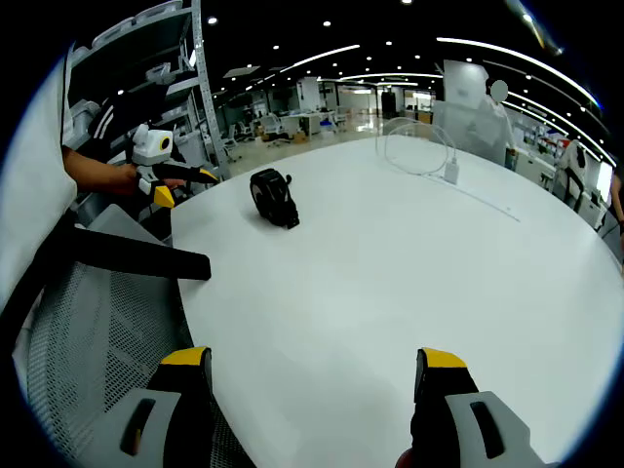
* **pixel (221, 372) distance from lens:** 155mm
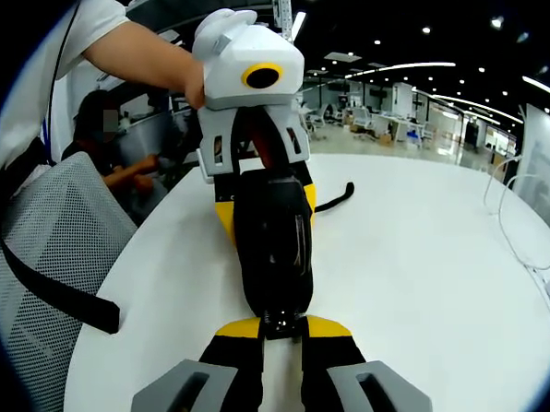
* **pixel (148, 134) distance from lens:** 955mm
